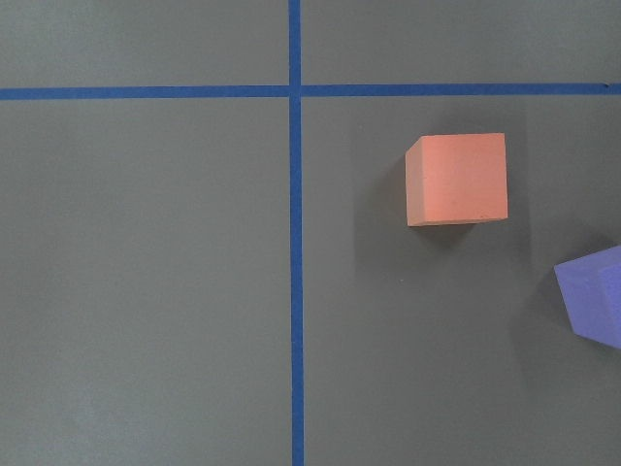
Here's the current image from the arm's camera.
estimated 3D distance, point column 377, row 178 to point column 550, row 385: 22.9 centimetres
point column 181, row 66 distance to camera: 38.4 centimetres
depth to point column 377, row 178: 38.3 centimetres
point column 184, row 362 distance to camera: 38.1 centimetres
direct distance point column 179, row 343–point column 181, row 66: 23.5 centimetres
point column 550, row 385 distance from lens: 38.1 centimetres
